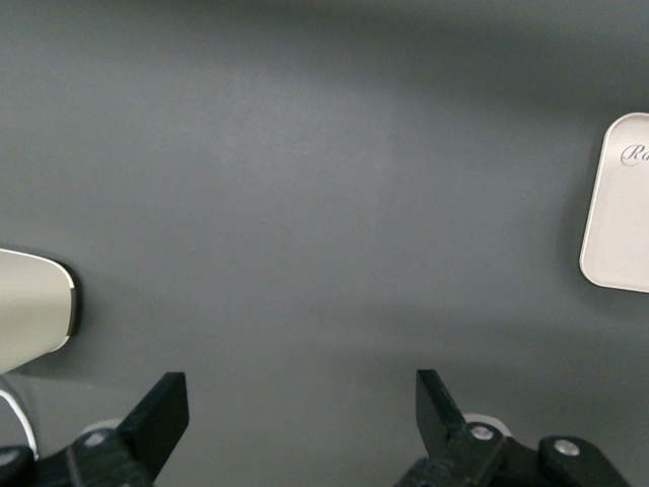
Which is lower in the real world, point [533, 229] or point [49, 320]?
point [533, 229]
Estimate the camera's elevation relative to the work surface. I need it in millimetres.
~523 millimeters
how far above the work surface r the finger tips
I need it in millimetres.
~367 millimeters
